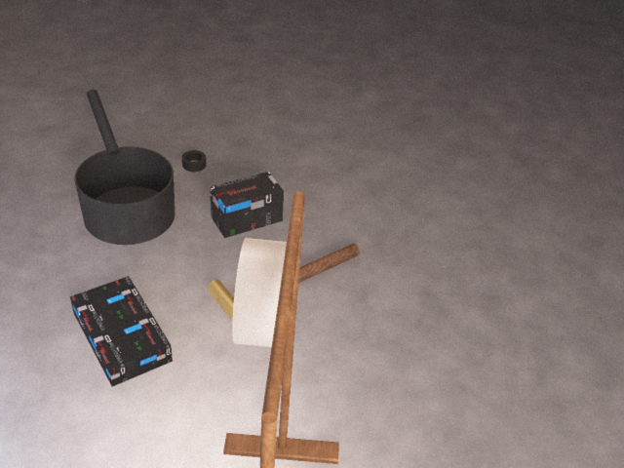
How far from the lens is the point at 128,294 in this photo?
3.880 feet

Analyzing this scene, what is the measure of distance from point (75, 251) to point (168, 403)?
37.2cm

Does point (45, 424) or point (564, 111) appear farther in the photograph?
point (564, 111)

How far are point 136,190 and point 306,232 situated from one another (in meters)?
0.342

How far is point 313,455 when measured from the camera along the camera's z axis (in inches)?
40.17

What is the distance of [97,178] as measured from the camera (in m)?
1.391

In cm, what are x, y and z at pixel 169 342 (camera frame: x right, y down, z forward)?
(-21.5, 16.4, 111.6)

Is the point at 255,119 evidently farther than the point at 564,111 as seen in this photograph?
No

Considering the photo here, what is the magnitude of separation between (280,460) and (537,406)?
406mm

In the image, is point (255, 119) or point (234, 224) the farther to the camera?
point (255, 119)

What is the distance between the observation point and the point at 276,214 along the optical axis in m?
1.381

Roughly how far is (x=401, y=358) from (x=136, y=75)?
991mm

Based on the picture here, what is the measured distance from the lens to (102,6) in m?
2.011

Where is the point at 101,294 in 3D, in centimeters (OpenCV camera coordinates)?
(-33.2, 9.7, 117.9)

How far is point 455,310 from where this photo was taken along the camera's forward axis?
1258 millimetres

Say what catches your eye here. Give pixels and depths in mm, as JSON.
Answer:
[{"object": "box", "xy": [247, 204], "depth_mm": 1328}, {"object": "pot", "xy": [124, 185], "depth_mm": 1437}]

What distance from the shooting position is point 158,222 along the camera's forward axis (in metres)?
1.328

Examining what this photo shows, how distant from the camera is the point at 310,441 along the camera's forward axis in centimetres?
103.7
